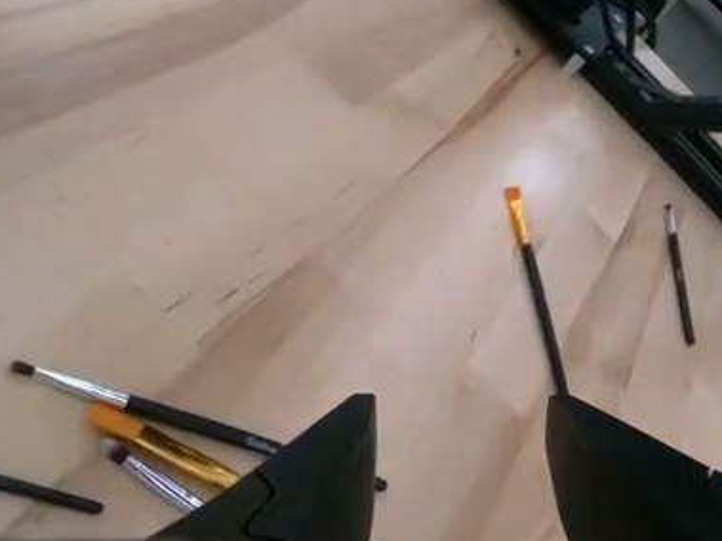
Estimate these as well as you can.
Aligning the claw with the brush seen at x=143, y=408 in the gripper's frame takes 4.1 in left and 1.9 in down.
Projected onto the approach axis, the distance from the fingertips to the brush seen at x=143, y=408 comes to 3.7 in.
